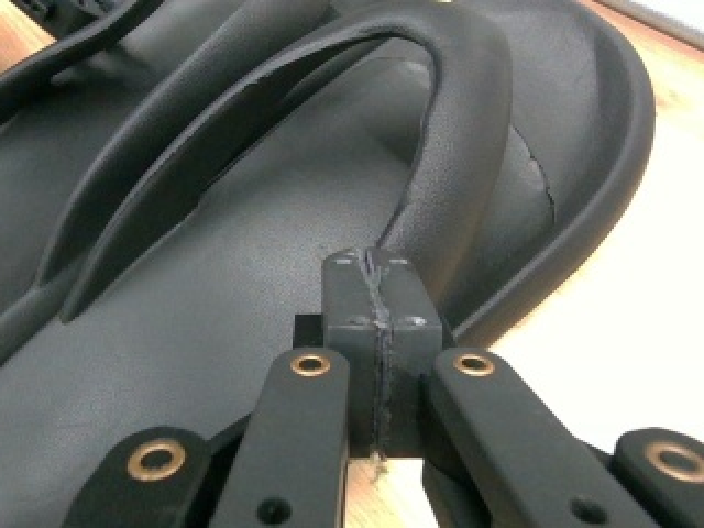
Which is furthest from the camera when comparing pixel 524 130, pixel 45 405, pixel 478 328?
pixel 524 130

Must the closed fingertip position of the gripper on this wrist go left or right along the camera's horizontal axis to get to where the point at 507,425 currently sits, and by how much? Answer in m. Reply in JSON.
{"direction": "right", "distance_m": 0.017}

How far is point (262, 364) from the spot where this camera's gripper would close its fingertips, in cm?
5.3

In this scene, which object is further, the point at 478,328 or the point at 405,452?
the point at 478,328

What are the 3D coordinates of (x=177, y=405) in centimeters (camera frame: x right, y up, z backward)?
(-5.5, -4.4, -14.6)

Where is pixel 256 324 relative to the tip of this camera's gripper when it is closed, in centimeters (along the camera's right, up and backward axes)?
(-3.4, -1.4, -4.6)

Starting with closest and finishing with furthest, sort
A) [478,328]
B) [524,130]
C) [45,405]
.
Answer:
[478,328] < [45,405] < [524,130]

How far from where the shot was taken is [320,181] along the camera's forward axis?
0.574ft

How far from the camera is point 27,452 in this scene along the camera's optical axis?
0.147 m

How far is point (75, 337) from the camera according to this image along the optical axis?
165 mm

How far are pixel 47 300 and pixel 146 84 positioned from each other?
0.311 feet

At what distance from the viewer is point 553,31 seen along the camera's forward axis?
193mm

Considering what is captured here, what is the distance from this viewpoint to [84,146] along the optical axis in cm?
18.4

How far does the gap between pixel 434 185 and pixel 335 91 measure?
10.0 centimetres

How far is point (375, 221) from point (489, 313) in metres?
0.053

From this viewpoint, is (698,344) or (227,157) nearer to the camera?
(698,344)

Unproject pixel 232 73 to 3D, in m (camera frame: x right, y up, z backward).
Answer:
(-0.041, 0.066, -0.162)

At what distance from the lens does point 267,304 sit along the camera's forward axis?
6.33 inches

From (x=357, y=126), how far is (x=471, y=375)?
132 millimetres

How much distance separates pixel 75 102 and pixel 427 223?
0.166 meters

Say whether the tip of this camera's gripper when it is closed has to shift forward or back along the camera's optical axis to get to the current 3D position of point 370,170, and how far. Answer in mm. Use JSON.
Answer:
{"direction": "forward", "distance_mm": 62}

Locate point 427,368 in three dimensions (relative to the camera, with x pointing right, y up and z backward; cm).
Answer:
(1.2, -1.7, -7.9)

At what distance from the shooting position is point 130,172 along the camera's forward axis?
0.159 metres

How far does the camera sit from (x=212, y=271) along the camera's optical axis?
0.557 ft

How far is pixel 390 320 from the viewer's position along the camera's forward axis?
79 mm

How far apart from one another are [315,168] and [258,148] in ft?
0.082
